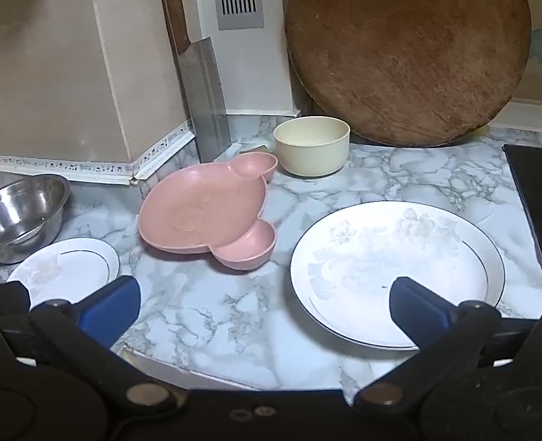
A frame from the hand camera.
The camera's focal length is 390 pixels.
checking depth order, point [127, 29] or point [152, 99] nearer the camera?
Point [127, 29]

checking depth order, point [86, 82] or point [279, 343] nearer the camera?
Point [279, 343]

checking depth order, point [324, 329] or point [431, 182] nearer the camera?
Point [324, 329]

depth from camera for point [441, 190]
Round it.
0.49m

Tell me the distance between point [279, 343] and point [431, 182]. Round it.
0.32m

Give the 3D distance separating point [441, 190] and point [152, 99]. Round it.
0.40m

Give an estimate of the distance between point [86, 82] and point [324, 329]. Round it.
0.39m

